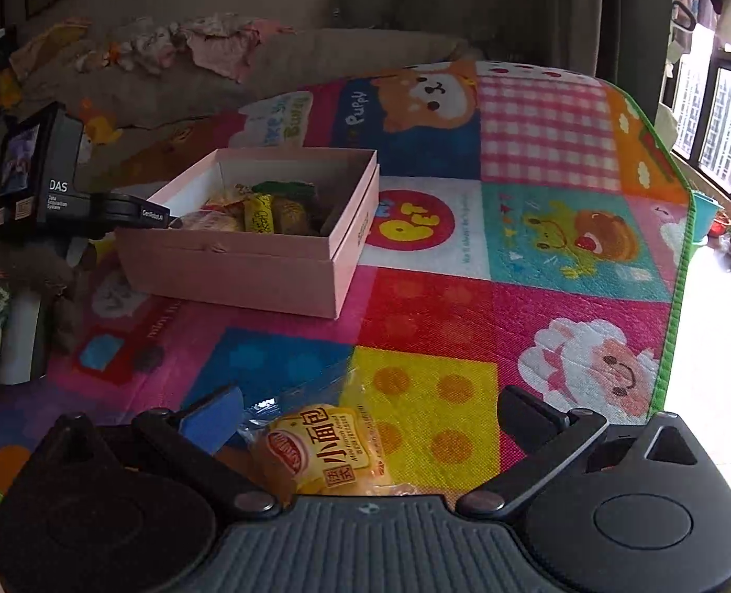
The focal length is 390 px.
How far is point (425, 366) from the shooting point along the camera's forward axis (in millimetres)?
255

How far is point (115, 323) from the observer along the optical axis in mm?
281

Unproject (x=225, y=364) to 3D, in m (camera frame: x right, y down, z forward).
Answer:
(-0.096, 0.047, 0.256)

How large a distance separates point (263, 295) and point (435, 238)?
184 mm

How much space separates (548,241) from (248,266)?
30.0 cm

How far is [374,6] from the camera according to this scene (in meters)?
1.00

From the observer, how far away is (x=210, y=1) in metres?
1.10

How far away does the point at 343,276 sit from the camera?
0.959 ft

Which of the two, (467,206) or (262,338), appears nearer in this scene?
(262,338)

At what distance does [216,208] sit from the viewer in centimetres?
39.3

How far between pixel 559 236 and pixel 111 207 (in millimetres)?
420

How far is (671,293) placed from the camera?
30.6 cm

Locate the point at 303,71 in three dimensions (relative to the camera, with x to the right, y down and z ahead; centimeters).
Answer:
(-18.9, -68.5, 104.1)

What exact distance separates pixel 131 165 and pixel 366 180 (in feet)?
1.57

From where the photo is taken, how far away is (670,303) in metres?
0.30

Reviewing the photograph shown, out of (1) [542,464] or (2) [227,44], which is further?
(2) [227,44]

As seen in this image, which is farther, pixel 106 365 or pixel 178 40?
pixel 178 40

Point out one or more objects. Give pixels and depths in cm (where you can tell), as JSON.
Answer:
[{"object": "bread packet", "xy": [325, 452]}, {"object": "mat", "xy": [521, 308], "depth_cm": 30.1}]
